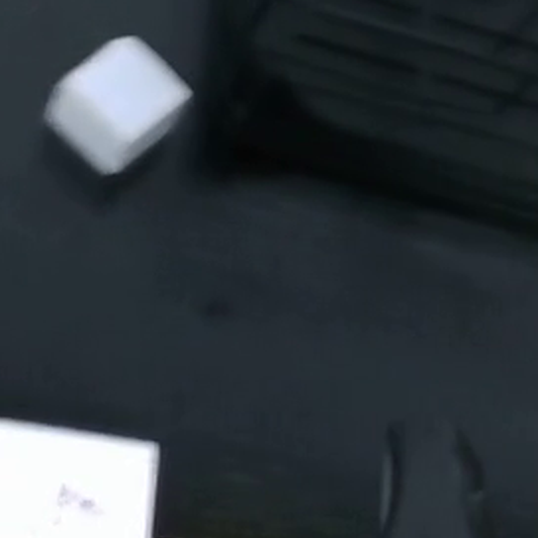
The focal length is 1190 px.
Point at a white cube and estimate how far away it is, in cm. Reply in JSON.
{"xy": [115, 101], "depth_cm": 44.0}
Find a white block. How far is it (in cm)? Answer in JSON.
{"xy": [58, 513], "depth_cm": 36.3}
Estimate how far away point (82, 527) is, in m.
0.364
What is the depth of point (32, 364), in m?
0.413
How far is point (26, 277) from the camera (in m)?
0.428
